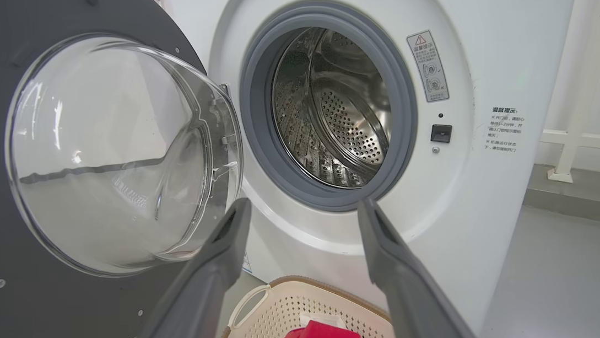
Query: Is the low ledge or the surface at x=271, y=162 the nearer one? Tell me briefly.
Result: The surface at x=271, y=162, I think.
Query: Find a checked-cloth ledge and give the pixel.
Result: I don't see a checked-cloth ledge.
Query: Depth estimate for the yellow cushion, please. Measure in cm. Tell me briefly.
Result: I can't find the yellow cushion in this picture.
